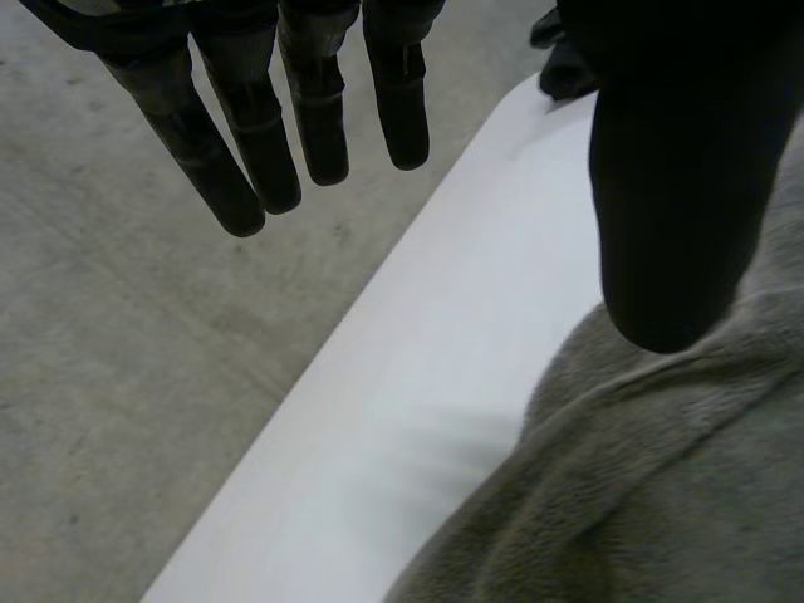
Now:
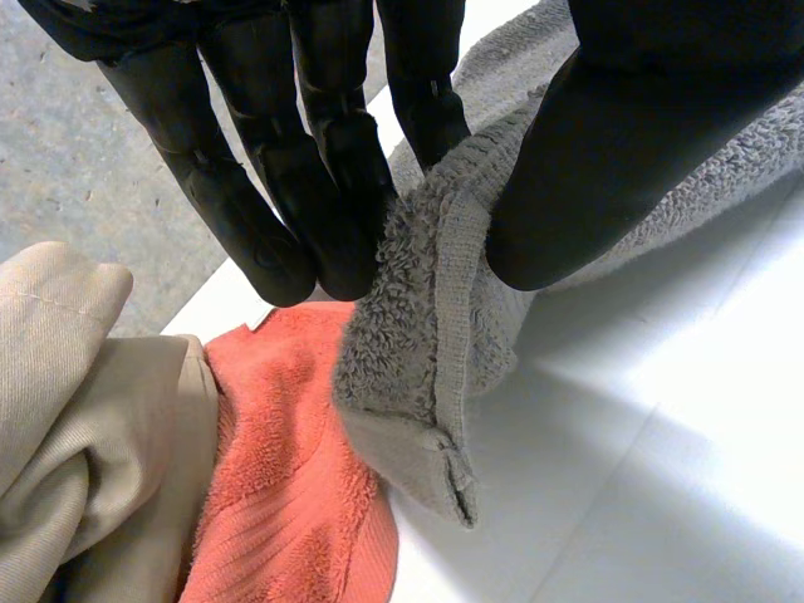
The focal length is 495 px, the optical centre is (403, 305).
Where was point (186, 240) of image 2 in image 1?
[112, 556]
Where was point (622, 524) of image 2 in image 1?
out of view
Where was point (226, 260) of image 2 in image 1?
[164, 568]
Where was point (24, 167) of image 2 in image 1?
out of view
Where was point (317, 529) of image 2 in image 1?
out of view
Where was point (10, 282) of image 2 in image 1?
out of view
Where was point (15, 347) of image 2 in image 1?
out of view
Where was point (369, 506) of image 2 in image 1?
out of view
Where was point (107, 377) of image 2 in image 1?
out of view
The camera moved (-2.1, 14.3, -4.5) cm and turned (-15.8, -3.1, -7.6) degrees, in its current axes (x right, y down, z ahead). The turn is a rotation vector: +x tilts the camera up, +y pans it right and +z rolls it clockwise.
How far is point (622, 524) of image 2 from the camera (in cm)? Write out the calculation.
Same point in image 1: out of view, so can't triangulate
Depth by eye ≈ 14.0 cm
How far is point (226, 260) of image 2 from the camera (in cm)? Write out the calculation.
Same point in image 1: (164, 568)
Lens distortion: small
Corrected for the turn = (164, 568) rotated by (15.8, 3.1, 7.6) degrees = (195, 381)
Parallax in y = 381 - 260 = 121 px
Pixels from centre = 381 - 305 = 76 px
Depth = (focal length × move down - pixels from centre × move ahead) / parallax = (495 × 14.3 - 76 × (-4.5)) / 121 = (7078.5 - (-342)) / 121 = 7420.5 / 121 = 61.3 cm
